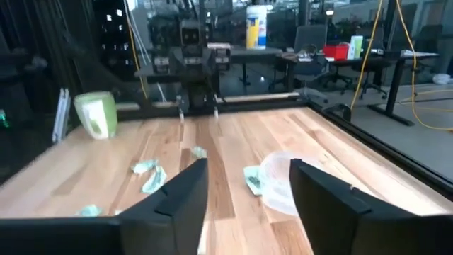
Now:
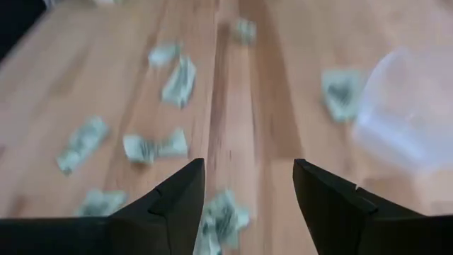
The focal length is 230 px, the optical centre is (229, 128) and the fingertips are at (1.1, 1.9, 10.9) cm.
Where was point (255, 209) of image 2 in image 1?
[204, 245]
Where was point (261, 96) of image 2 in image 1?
[209, 187]
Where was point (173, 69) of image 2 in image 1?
[150, 175]
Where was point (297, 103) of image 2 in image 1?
[232, 188]
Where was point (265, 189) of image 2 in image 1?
[210, 235]
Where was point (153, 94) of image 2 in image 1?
[135, 189]
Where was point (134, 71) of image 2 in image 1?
[122, 177]
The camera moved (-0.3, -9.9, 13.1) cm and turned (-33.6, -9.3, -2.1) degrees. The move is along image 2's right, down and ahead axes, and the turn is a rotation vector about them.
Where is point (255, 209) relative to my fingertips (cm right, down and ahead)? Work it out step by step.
Match in image 1: (204, 245)
Lens distortion: small
Without the rotation = (204, 245) rotated by (33.6, 9.3, 2.1) degrees = (242, 101)
Parallax in y = 101 − 209 = -108 px
Pixels from centre = 101 − 128 = -27 px
Depth = (focal length × move down − pixels from centre × move ahead) / parallax = (230 × (-9.9) − (-27) × 13.1) / (-108) = (-2277 − (-353.7)) / (-108) = -1923.3 / (-108) = 17.8 cm
Right of the camera = (x − centre x) × depth / focal length = (255 − 229) × 17.8 / 230 = 2.0 cm
Down from the camera = (y − centre y) × depth / focal length = (209 − 128) × 17.8 / 230 = 6.3 cm
From the fingertips = (right, down, depth) − fingertips = (2.0, 6.3, 17.8) − (1.1, 1.9, 10.9) = (0.9, 4.4, 6.9) cm
Would closing now pinch that exact spot? no
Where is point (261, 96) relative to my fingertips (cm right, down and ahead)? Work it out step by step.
Match in image 1: (209, 187)
Lens distortion: small
Without the rotation = (209, 187) rotated by (33.6, 9.3, 2.1) degrees = (248, 47)
Parallax in y = 47 − 96 = -49 px
Pixels from centre = 47 − 128 = -81 px
Depth = (focal length × move down − pixels from centre × move ahead) / parallax = (230 × (-9.9) − (-81) × 13.1) / (-49) = (-2277 − (-1061.1)) / (-49) = -1215.9 / (-49) = 24.8 cm
Right of the camera = (x − centre x) × depth / focal length = (261 − 229) × 24.8 / 230 = 3.5 cm
Down from the camera = (y − centre y) × depth / focal length = (96 − 128) × 24.8 / 230 = -3.5 cm
From the fingertips = (right, down, depth) − fingertips = (3.5, -3.5, 24.8) − (1.1, 1.9, 10.9) = (2.4, -5.4, 13.9) cm
Would closing now pinch that exact spot? no
